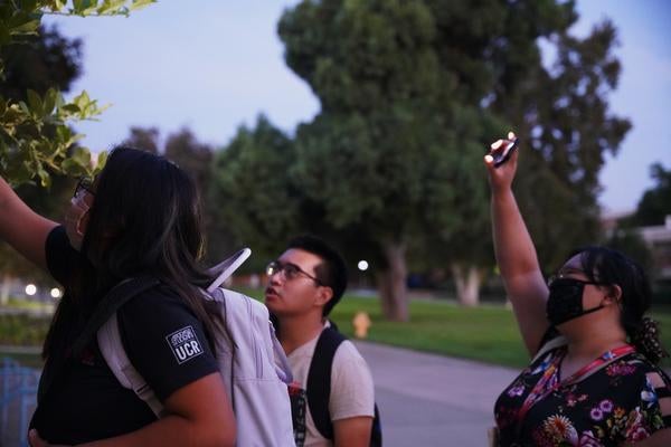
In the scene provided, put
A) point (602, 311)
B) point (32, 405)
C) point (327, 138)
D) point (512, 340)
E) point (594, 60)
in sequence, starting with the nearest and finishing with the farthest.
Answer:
point (602, 311) < point (32, 405) < point (512, 340) < point (327, 138) < point (594, 60)

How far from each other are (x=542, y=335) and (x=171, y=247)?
6.74ft

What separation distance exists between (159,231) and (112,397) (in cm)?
38

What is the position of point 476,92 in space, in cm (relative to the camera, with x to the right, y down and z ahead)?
(490, -455, 2958)

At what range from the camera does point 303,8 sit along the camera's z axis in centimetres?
2902

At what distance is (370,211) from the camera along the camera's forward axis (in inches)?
1099

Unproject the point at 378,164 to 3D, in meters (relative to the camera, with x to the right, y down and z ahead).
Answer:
(1.36, -1.86, 27.00)

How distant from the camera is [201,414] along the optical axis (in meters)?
1.76

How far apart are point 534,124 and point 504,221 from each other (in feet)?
110

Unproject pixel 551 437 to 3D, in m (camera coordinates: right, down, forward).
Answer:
(0.75, 0.75, 2.98)

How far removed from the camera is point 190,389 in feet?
5.79

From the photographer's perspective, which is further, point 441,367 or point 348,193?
point 348,193

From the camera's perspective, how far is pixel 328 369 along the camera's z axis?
136 inches

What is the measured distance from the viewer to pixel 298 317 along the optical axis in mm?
3844

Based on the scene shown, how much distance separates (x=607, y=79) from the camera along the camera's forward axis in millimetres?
38469

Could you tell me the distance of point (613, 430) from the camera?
9.52ft

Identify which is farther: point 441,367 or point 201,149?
point 201,149

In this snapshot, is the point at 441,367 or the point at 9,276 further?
the point at 9,276

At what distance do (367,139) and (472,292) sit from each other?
95.6 ft

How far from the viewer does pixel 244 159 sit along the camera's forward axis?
28.6 meters

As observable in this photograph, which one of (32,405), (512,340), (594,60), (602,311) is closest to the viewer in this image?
(602,311)

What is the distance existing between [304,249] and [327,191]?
75.0 ft

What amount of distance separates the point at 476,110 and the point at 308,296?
26.1 meters
